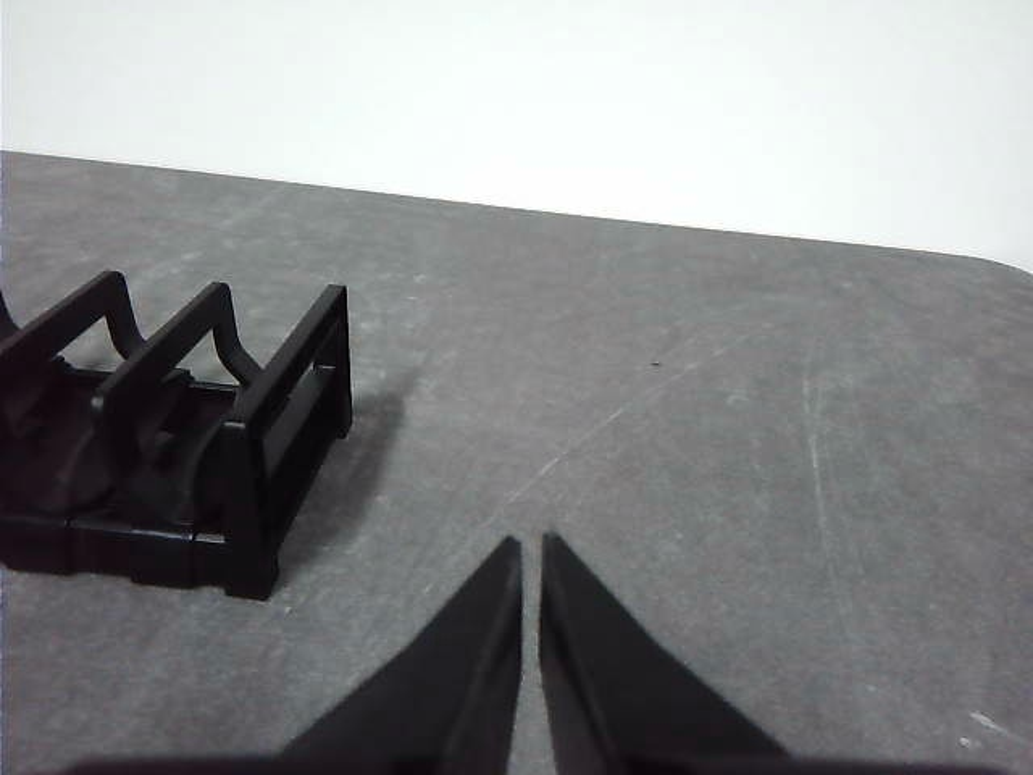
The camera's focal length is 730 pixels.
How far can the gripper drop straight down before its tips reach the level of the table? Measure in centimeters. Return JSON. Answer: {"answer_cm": 13.0}
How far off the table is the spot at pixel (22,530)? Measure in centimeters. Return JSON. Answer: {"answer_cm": 2.0}
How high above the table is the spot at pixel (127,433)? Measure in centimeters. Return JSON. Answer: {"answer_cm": 5.9}
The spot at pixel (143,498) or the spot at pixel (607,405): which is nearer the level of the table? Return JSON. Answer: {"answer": "spot at pixel (607,405)"}
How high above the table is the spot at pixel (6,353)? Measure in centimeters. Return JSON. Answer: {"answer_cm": 7.7}
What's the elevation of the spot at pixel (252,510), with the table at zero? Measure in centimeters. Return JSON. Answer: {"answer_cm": 4.3}
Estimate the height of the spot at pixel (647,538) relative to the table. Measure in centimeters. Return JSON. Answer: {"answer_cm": 0.0}
